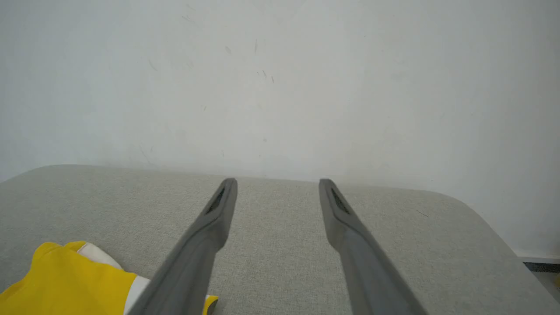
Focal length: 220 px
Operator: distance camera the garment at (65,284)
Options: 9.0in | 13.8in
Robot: 9.0in
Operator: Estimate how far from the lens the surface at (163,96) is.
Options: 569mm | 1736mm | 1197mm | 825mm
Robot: 569mm
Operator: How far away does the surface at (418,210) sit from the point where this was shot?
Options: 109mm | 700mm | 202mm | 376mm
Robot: 376mm
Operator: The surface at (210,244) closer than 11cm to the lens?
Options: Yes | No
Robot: Yes
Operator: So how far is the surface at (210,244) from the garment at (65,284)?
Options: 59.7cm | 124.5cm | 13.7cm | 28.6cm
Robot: 28.6cm
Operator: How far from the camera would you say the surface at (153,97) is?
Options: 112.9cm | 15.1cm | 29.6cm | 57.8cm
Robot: 57.8cm
